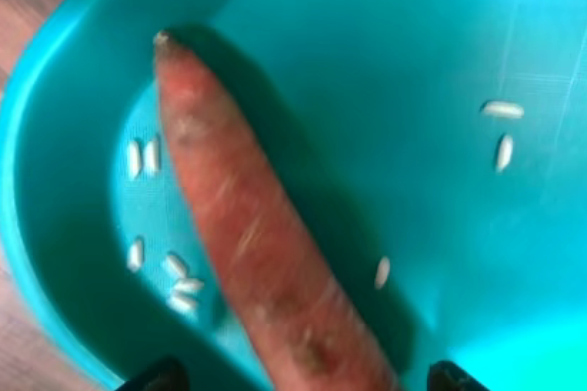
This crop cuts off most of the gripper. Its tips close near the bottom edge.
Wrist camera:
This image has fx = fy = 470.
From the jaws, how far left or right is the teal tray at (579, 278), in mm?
Around 61 millimetres right.
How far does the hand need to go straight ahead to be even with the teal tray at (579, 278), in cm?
The teal tray at (579, 278): 1.5 centimetres.
